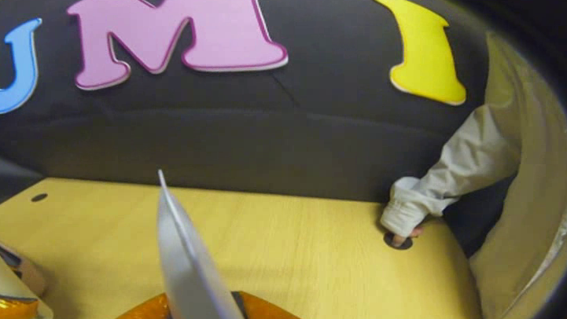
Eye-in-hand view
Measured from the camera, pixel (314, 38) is 35.7 cm away.
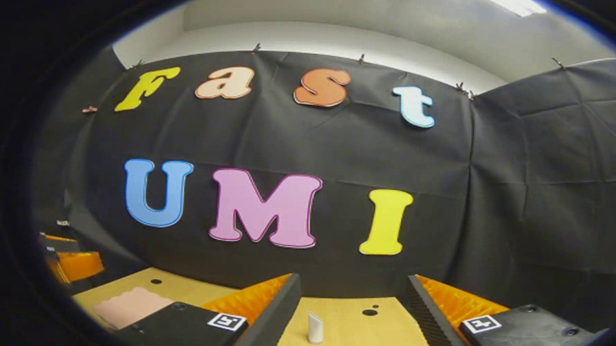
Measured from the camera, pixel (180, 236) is 73.5 cm away.
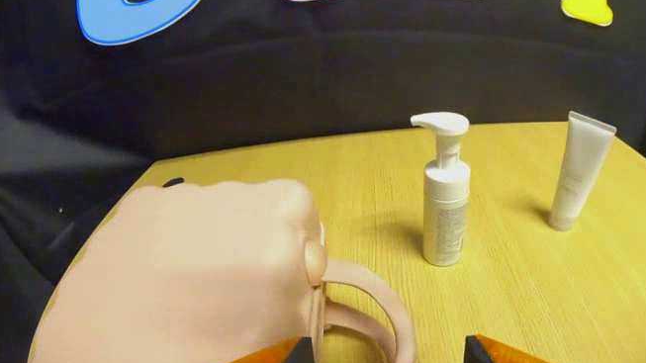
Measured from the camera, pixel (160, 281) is 18.2 cm away.
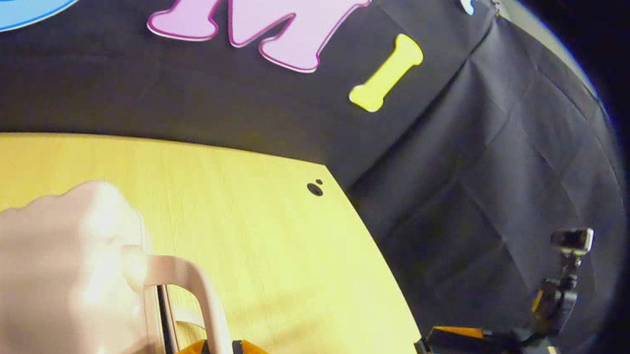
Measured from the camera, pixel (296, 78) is 54.1 cm away.
